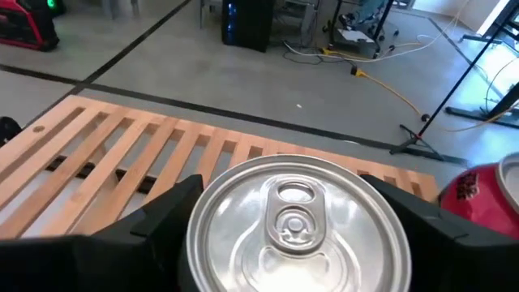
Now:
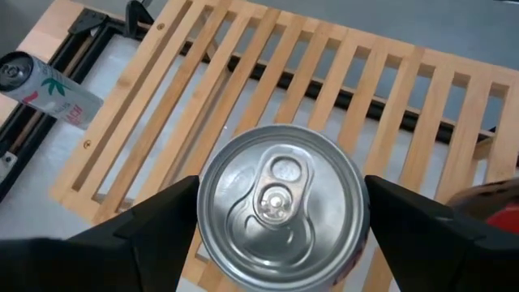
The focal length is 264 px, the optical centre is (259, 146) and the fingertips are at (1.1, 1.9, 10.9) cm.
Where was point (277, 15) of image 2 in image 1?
[176, 122]
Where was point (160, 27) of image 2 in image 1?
[37, 129]
